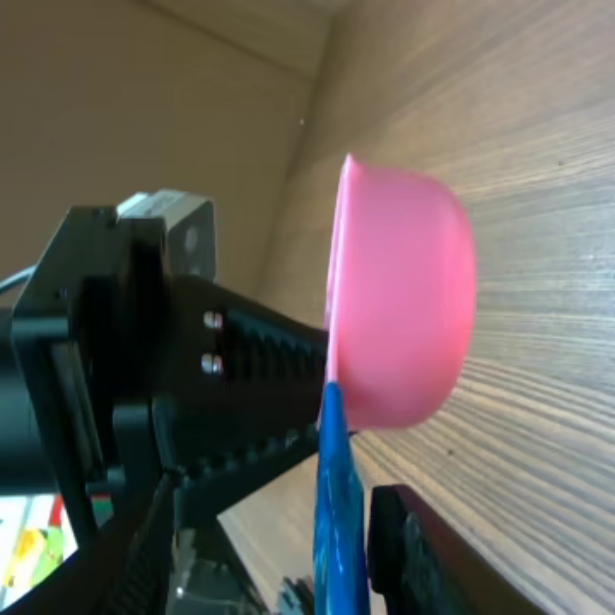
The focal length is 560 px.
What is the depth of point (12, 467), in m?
0.144
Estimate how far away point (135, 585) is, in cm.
7.2
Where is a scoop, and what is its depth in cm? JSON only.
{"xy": [400, 274], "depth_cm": 12.4}
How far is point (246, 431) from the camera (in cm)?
14.7
